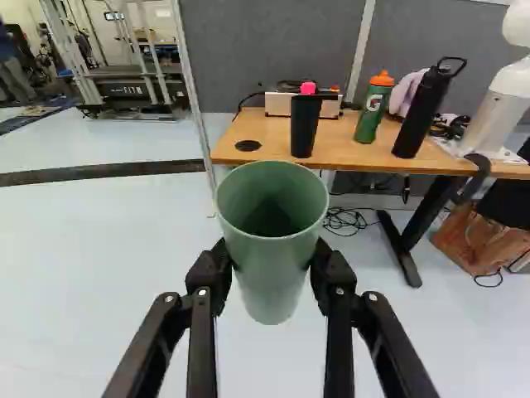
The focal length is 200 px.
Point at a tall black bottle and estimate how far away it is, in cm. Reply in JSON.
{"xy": [433, 86], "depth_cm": 50.0}
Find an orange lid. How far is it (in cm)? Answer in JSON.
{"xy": [382, 79], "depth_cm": 59.5}
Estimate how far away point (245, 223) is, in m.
0.186
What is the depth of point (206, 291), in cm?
12.1
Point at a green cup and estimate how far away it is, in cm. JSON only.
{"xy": [273, 202], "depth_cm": 18.5}
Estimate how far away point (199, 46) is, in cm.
93.8
